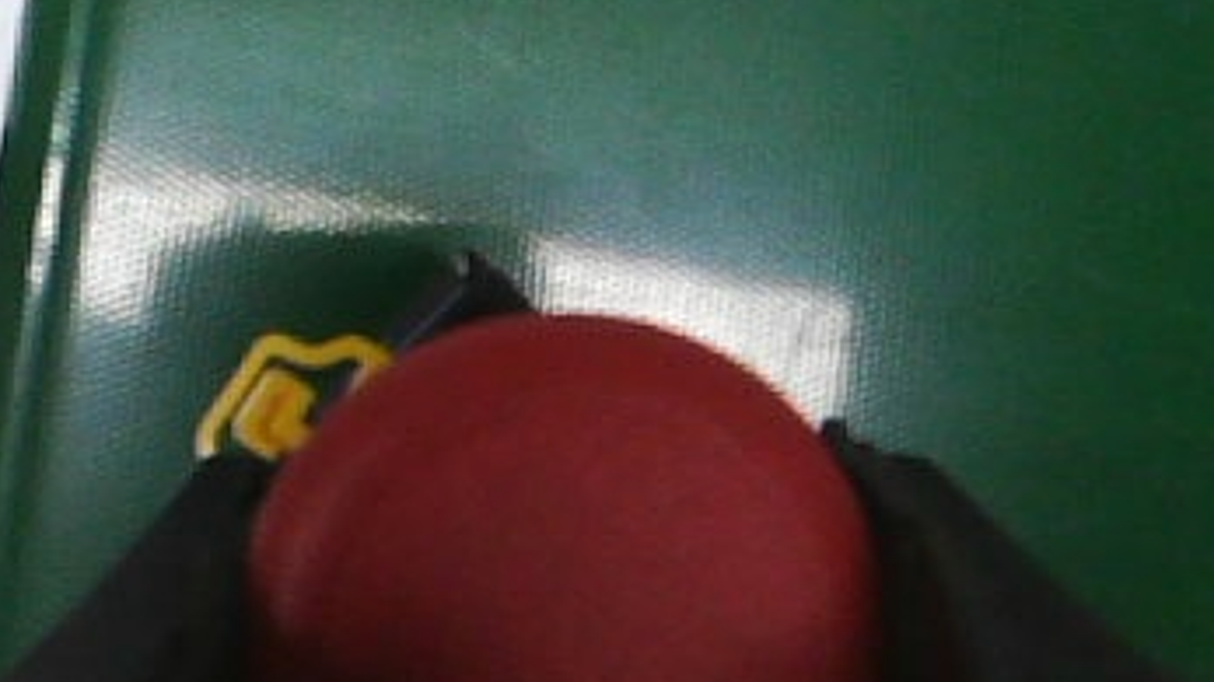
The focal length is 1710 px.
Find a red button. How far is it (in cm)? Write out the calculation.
Pixel: (565, 613)
Edges: (253, 654), (876, 654)
Apparent size = 876 − 253 = 623 px
Real size ≈ 3.9 cm
Distance from the camera = focal length × real size / apparent size = 1710 × 3.9 / 623 = 10.7 cm
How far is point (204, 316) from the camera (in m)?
0.175
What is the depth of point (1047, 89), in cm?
18.4
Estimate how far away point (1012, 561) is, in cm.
10.4
